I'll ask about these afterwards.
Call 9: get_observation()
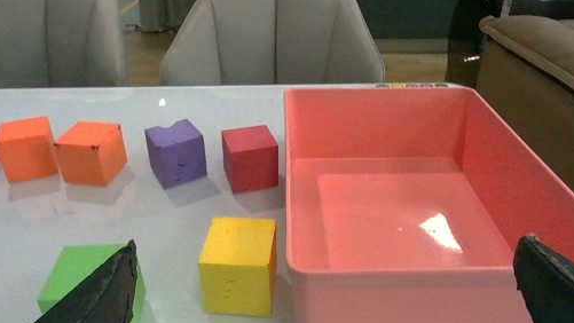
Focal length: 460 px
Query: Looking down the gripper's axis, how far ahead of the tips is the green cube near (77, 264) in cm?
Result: Approximately 20.1 centimeters
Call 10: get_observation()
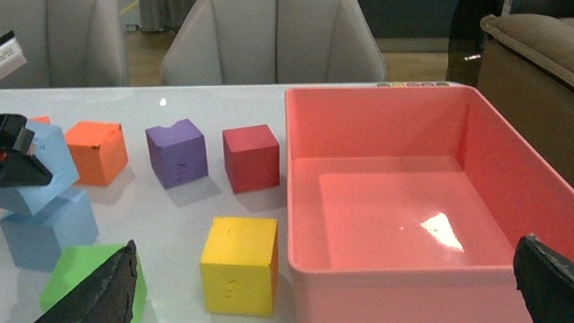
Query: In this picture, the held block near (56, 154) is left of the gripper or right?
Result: Left
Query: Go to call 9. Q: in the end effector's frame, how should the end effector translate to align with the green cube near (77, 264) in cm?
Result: 16.8 centimeters to the left, 20.1 centimeters down
